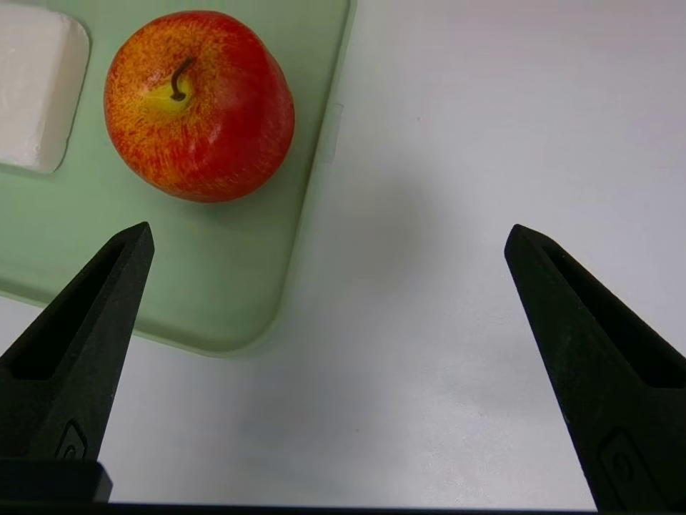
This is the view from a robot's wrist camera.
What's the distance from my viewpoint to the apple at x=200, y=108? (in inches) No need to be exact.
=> 7 inches
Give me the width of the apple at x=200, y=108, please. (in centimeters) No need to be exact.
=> 7 centimeters
